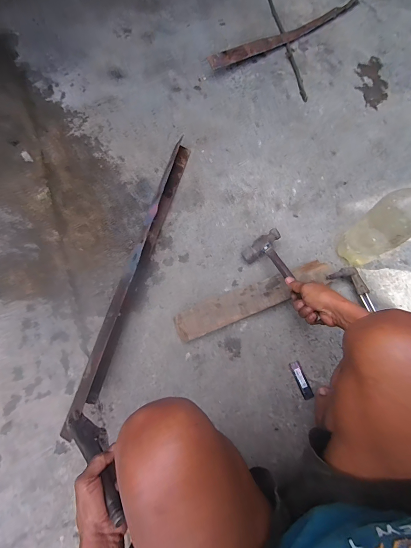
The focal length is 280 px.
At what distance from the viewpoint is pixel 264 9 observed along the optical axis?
1064 mm

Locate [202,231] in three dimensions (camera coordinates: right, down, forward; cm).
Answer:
(-1.0, -11.7, 76.6)

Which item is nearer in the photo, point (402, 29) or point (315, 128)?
point (315, 128)

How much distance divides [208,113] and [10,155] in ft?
2.032

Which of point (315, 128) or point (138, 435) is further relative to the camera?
point (315, 128)

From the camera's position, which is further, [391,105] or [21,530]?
[391,105]

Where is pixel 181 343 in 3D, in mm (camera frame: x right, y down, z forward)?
(-57, 166, 665)

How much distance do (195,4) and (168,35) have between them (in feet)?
0.650

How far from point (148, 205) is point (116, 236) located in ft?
0.403

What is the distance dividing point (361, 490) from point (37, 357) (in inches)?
26.48

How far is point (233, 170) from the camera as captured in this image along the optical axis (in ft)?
2.707

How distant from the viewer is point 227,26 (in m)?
1.032

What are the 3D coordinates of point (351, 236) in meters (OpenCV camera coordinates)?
(0.352, -0.090, 0.674)

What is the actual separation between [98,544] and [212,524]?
200 mm

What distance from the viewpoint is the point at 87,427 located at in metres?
0.492

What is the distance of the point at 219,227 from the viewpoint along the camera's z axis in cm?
76.9

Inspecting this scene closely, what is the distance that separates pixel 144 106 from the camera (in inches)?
35.50

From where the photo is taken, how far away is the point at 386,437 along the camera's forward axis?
0.301 metres

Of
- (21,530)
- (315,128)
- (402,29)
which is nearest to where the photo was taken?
(21,530)

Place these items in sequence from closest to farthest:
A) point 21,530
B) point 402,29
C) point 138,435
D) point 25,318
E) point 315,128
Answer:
point 138,435 → point 21,530 → point 25,318 → point 315,128 → point 402,29

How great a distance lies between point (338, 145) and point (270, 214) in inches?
12.84

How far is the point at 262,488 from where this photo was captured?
374 millimetres

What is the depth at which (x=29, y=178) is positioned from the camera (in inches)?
32.07
